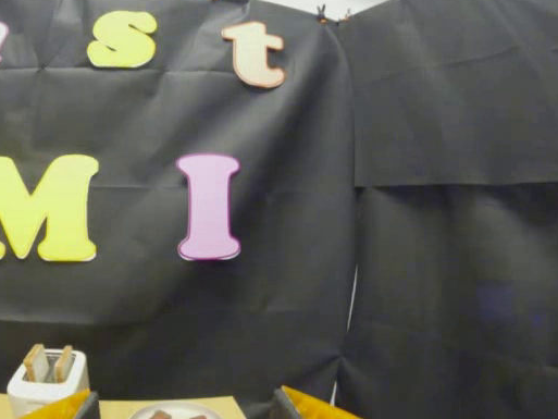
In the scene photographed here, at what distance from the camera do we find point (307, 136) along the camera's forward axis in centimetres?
114.0

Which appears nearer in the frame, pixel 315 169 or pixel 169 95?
pixel 169 95

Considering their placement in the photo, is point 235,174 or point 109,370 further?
point 235,174

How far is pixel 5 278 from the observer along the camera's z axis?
0.68m

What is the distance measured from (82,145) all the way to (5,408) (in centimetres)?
80.2

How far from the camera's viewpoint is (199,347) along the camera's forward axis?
894 millimetres

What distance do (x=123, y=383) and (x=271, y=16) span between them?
5.021 feet

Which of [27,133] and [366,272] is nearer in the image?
[27,133]

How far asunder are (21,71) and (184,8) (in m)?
0.62

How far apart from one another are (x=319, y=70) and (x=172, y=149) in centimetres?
65.6

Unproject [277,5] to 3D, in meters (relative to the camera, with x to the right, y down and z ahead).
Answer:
(0.068, -0.955, 1.228)

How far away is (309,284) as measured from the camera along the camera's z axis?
1.06m

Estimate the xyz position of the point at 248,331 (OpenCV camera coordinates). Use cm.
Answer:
(-7.8, 39.9, 96.3)

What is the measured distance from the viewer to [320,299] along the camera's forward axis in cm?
106.7

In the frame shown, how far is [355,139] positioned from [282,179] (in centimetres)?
33.0

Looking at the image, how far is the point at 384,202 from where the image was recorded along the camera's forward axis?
106.3 centimetres

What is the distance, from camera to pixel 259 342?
3.196 feet

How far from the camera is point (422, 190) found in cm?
95.7

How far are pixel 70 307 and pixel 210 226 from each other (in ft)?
1.50

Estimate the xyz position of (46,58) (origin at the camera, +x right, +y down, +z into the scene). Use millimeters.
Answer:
(-647, -565, 804)

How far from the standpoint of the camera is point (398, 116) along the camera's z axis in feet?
3.45
